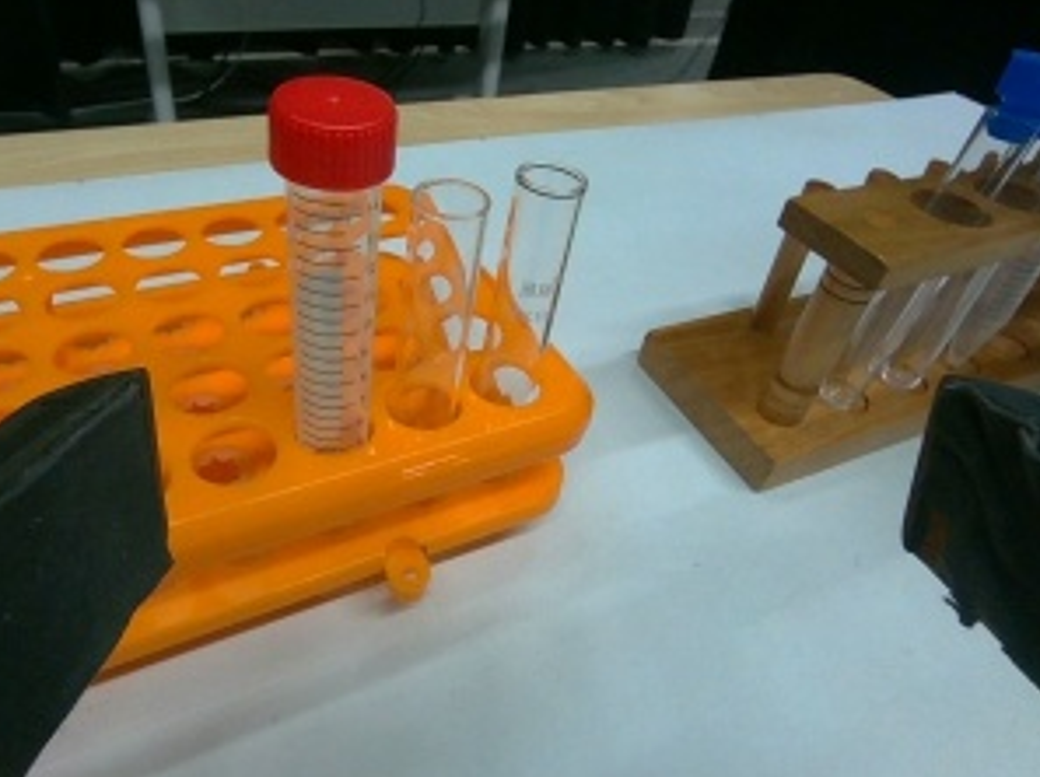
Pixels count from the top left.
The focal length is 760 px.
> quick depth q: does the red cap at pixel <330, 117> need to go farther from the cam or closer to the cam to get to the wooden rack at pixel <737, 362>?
farther
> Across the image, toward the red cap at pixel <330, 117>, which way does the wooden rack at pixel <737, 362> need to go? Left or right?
left
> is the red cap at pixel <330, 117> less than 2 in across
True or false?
true
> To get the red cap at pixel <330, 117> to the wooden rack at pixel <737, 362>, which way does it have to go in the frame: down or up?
down
